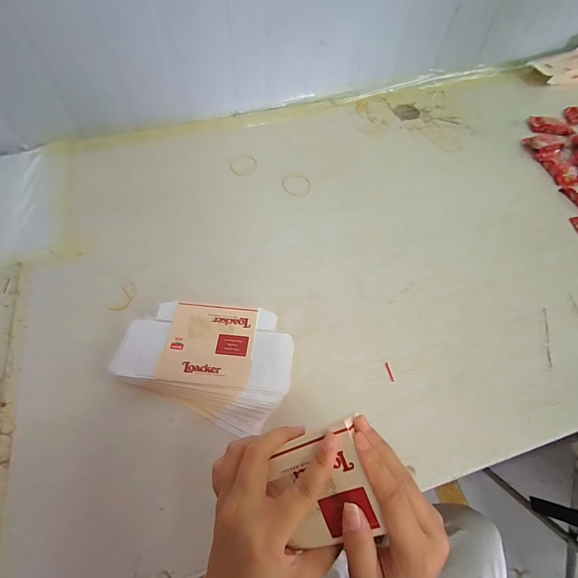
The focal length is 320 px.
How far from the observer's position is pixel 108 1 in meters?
0.480

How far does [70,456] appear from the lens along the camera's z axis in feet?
1.136

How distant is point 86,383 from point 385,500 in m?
0.343

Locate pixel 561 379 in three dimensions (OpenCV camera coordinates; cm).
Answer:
(33.5, 11.0, 39.7)

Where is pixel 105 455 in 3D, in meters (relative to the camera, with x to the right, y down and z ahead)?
(-0.197, 0.179, 0.347)

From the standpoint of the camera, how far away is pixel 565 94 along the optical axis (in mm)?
703

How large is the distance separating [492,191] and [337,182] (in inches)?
10.45

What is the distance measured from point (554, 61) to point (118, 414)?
1053mm

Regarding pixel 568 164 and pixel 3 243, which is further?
pixel 568 164

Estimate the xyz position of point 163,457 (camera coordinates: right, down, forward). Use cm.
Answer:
(-13.5, 18.2, 34.8)

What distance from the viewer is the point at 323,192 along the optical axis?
548mm

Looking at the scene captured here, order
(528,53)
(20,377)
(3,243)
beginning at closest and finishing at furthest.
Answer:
(20,377)
(3,243)
(528,53)

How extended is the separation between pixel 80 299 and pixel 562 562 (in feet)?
3.923

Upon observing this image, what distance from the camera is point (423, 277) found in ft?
1.540

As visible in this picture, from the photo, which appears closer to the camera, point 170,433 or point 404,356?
point 170,433

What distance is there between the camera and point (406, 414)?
0.376 metres

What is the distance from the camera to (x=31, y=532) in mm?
314

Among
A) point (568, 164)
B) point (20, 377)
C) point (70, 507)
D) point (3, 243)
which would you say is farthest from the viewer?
point (568, 164)

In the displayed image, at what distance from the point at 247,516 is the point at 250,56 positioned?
688 millimetres

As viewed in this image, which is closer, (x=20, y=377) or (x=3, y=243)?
(x=20, y=377)

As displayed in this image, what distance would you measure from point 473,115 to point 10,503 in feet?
3.107

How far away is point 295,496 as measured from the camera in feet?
0.697

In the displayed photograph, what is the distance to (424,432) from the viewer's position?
367mm
